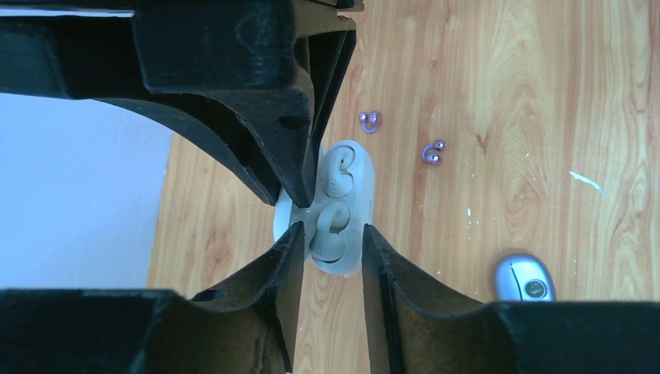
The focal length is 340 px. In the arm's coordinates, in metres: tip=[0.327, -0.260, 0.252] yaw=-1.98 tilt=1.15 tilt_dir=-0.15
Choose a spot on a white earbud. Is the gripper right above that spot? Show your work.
White earbud: at (342, 157)
Spot straight below the gripper: (340, 230)
Error right in the picture: about -0.002 m
Error up in the picture: about 0.036 m
Picture right, in the arm's axes = (cos(yaw), sin(yaw)) = (cos(-1.98), sin(-1.98)) = (-0.398, -0.917)
Picture up, in the arm's axes = (-sin(yaw), cos(yaw)) = (0.917, -0.398)
Move = error right * picture right + error up * picture up = -0.002 * (-0.398, -0.917) + 0.036 * (0.917, -0.398) = (0.034, -0.012) m
Goal = tip + move = (0.327, -0.260) + (0.034, -0.012) = (0.361, -0.272) m
Distance to move = sqrt(0.034^2 + (-0.012)^2) = 0.036 m
Lined up (within 0.02 m)? 0.036 >= 0.02, so no
